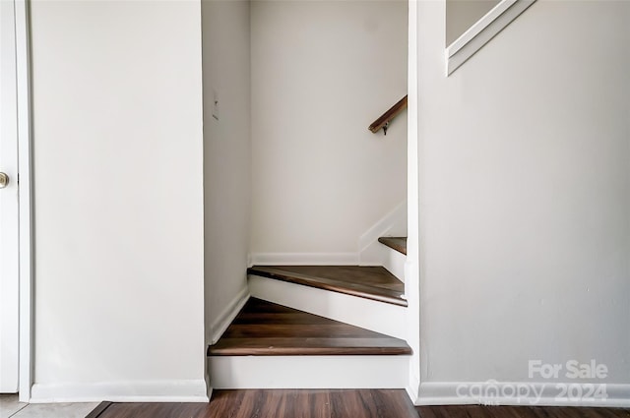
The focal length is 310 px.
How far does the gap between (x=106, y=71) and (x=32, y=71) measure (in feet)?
0.94

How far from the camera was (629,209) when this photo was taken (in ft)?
3.87

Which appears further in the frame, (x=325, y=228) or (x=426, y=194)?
(x=325, y=228)

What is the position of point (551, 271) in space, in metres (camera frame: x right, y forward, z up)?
(0.92, 1.19, -0.25)

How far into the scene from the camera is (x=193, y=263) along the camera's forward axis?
46.5 inches

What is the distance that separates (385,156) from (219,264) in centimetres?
127

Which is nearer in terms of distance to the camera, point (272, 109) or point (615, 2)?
point (615, 2)

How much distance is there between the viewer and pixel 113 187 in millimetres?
1181

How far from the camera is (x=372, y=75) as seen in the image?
2.02 meters

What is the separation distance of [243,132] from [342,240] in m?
0.93

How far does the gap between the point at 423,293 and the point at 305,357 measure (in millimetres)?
540

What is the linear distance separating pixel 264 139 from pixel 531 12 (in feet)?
4.85

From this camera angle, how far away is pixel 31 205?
1.18 m

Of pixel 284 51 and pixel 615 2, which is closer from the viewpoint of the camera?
pixel 615 2

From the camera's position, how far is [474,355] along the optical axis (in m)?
1.19

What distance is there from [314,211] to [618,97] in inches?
60.2

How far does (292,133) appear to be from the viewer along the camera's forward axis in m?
2.04

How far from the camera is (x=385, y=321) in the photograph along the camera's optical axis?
137 cm

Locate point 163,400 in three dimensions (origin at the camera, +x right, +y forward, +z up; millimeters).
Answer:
(-586, 1186, -744)

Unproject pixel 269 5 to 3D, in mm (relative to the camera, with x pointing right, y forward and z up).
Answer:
(-302, 2016, 1343)

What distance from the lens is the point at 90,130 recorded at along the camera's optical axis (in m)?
1.18
